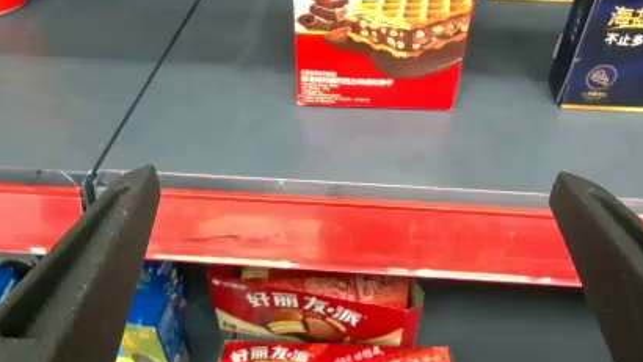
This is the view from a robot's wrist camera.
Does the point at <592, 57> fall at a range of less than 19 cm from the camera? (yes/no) no
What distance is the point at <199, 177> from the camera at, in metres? 0.285 m
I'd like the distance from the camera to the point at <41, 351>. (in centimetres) 7.4 cm
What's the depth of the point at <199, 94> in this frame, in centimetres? 34.6 cm
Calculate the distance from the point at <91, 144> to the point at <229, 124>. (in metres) 0.081 m
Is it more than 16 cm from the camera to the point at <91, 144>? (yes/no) yes
